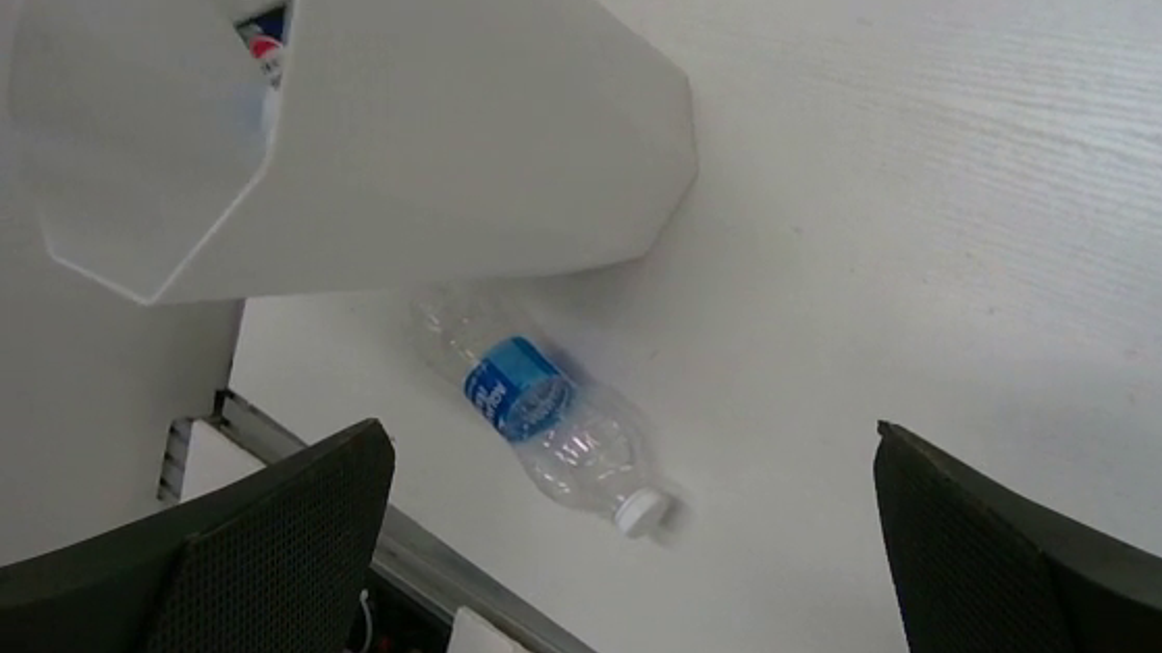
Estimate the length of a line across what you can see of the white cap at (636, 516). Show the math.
Real size ~ 3.1 cm
Opposite edges: (621, 532), (659, 494)
Apparent size = sqrt((659 - 621)**2 + (532 - 494)**2) = 54 px
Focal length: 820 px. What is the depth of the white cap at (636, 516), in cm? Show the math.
Depth = focal length * real size / apparent size = 820 * 3.1 / 54 = 47.1 cm
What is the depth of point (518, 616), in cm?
58.5
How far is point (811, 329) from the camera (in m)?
0.462
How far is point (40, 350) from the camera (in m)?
0.711
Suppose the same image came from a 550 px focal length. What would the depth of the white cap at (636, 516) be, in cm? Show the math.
Depth = focal length * real size / apparent size = 550 * 3.1 / 54 = 31.6 cm
